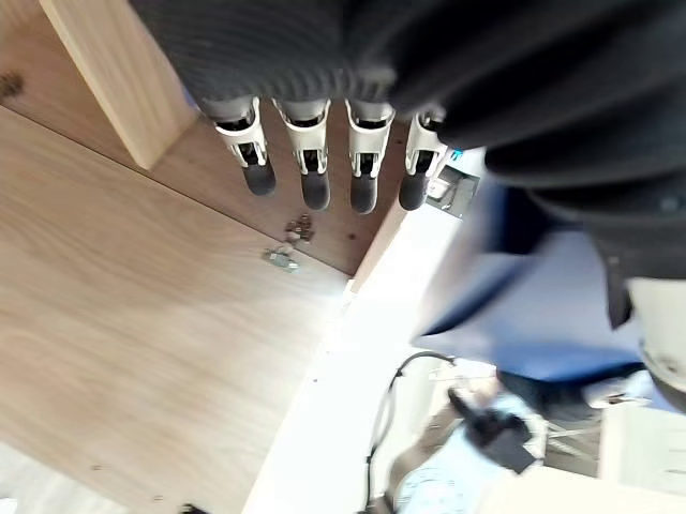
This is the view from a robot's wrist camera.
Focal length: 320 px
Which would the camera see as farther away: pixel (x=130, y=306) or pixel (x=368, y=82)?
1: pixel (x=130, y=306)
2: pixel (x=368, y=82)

1: pixel (x=130, y=306)

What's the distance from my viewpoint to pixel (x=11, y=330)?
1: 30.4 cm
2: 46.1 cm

2: 46.1 cm

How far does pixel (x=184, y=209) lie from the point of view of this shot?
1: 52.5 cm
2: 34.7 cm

1: 52.5 cm

